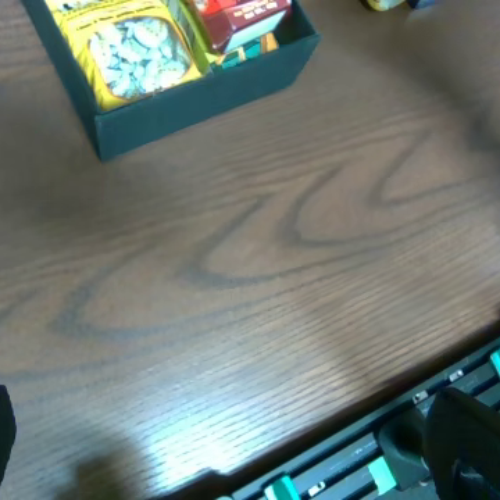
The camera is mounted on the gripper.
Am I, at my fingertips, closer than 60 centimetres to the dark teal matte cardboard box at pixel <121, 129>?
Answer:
yes
